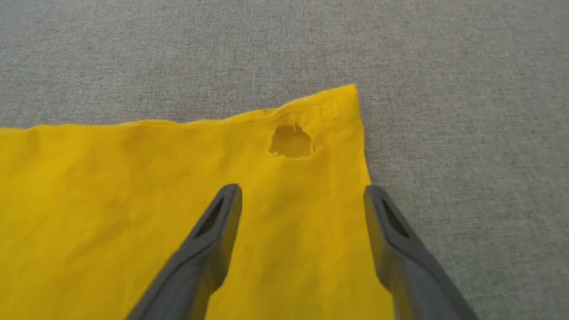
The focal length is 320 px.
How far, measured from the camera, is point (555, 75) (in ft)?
0.533

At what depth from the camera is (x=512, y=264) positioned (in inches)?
4.57

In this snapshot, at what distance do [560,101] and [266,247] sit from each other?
0.539 ft

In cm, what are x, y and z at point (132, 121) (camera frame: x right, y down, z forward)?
(-6.9, -1.7, 14.9)

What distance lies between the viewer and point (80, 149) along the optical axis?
144 millimetres

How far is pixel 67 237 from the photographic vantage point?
0.421 ft

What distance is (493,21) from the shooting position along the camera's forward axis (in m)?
0.187

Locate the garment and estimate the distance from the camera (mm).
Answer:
(51, 232), 130 mm

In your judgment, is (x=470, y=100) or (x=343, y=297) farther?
(x=470, y=100)

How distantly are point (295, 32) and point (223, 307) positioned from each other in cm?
15.0

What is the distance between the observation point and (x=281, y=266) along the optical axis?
11.7 cm

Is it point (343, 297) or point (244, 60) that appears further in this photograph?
point (244, 60)

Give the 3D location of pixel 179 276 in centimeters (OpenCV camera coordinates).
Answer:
(-2.3, 2.6, 7.3)

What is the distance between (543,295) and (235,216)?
0.115 metres

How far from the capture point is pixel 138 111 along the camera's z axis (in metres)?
0.162

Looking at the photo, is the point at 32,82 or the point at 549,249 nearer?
the point at 549,249

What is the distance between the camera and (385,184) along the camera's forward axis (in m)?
0.134

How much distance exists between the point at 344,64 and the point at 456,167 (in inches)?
3.07
